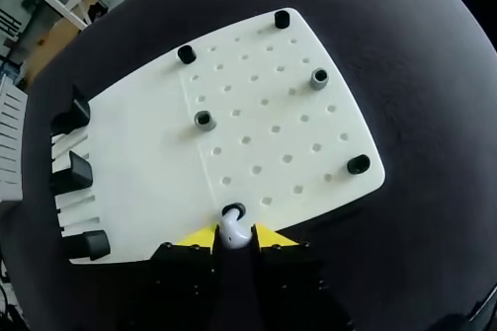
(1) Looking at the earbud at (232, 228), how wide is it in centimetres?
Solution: 1.3 cm
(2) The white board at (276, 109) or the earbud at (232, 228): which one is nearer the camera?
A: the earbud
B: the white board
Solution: A
